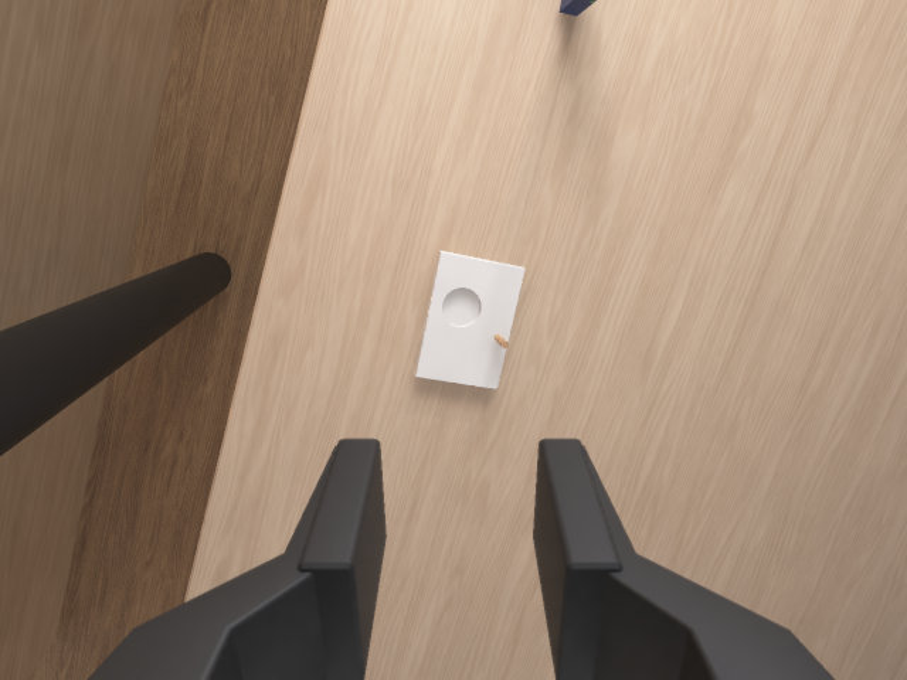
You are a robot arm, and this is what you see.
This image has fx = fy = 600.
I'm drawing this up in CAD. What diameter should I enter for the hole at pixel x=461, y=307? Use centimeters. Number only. 3.0
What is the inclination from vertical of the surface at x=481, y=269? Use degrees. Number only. 90
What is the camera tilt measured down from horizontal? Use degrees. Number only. 74
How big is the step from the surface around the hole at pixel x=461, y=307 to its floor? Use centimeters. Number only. 0.5
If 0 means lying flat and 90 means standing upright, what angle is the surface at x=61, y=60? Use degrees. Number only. 90
